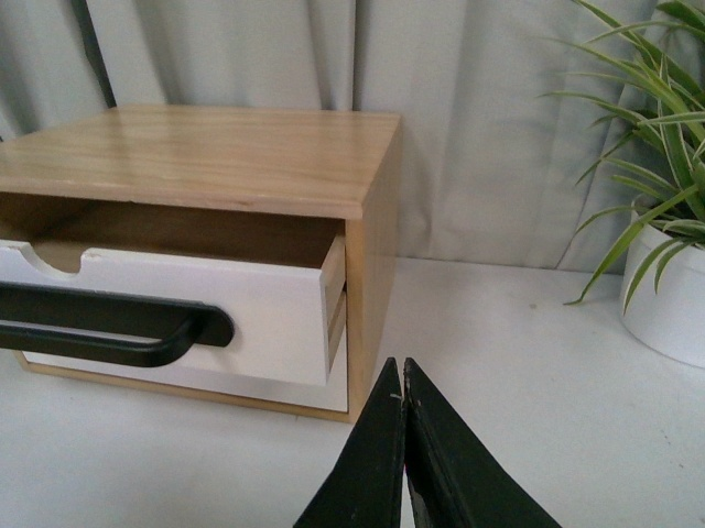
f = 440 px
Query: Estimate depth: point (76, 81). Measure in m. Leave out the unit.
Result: 0.55
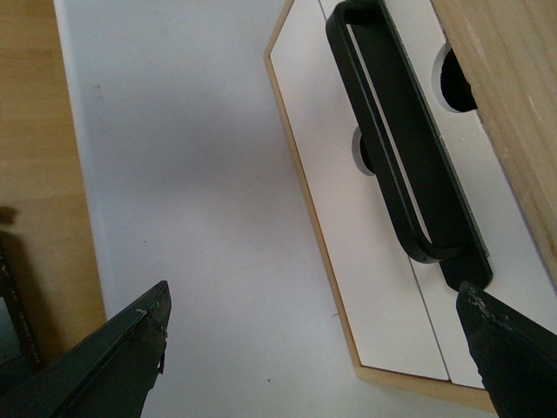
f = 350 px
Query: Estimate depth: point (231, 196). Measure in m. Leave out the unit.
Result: 0.33
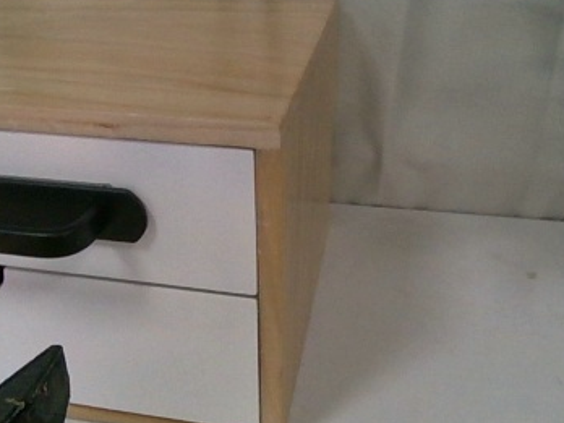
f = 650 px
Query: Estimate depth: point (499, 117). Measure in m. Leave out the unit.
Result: 0.56
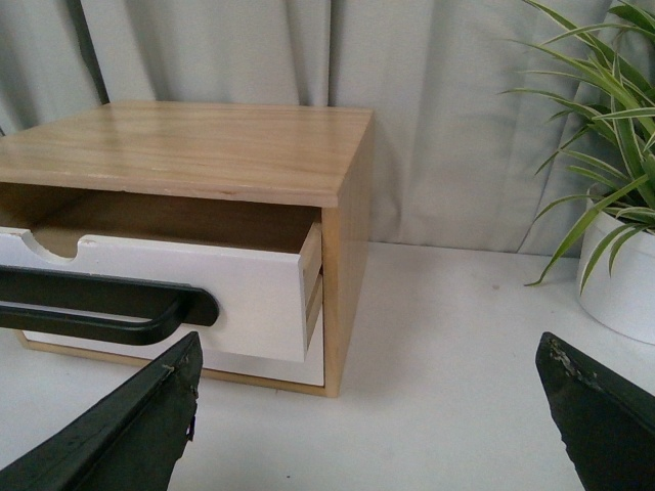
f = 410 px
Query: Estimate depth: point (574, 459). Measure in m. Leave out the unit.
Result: 0.09
